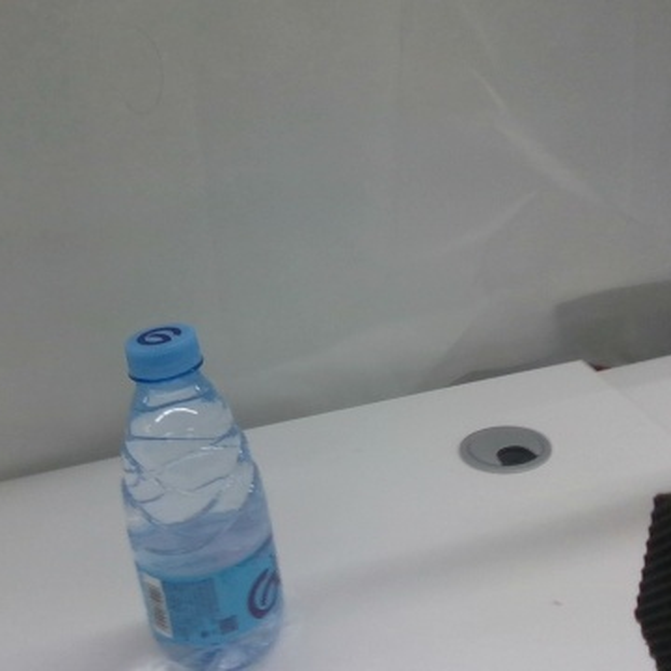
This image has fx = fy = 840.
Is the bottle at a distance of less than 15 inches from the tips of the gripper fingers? yes
